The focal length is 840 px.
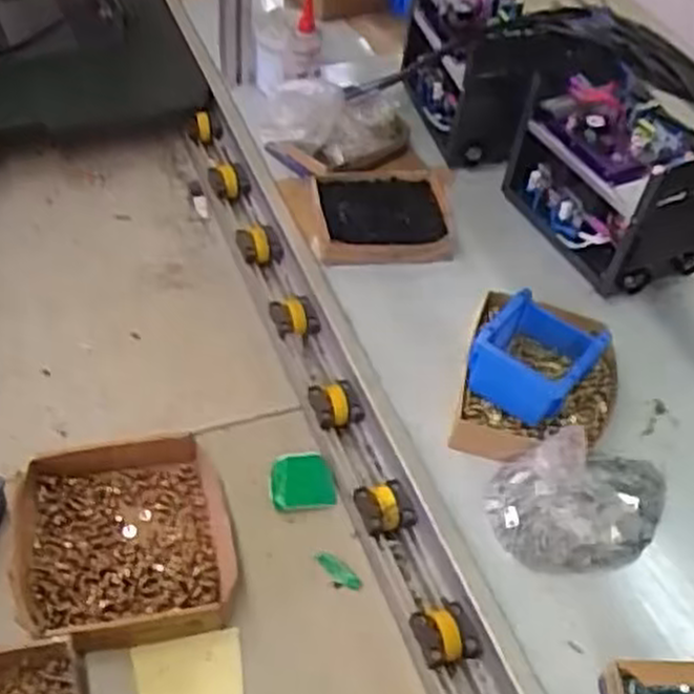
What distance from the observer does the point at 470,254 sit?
110.3cm

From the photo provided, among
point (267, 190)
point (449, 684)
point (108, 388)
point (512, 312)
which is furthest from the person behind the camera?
point (267, 190)

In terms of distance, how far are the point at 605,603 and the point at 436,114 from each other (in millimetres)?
751

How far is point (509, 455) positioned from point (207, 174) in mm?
643

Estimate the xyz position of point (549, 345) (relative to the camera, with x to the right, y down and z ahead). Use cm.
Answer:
(22.4, 0.0, 95.7)

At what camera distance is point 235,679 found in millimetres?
802

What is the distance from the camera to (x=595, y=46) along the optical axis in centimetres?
107.6

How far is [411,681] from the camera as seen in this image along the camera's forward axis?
0.800 meters

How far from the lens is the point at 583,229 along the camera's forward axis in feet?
3.655

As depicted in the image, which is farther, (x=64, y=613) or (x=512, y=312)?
(x=512, y=312)

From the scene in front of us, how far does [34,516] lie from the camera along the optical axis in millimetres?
866

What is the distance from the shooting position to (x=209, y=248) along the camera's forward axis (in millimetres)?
1172

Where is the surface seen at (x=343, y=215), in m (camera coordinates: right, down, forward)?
(-0.005, -0.169, 1.106)

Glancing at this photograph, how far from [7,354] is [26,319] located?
5.6 centimetres

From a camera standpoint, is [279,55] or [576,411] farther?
[279,55]

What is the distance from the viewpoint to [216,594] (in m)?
0.828

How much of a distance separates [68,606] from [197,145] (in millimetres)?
747

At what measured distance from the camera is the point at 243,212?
1198mm

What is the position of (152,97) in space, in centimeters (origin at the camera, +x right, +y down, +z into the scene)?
(-30.3, -38.8, 131.7)

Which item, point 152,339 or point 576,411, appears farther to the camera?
point 152,339

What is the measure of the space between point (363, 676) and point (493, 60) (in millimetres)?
766

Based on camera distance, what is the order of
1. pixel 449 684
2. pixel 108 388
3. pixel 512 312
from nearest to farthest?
pixel 449 684 → pixel 512 312 → pixel 108 388

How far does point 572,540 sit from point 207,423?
0.434 m
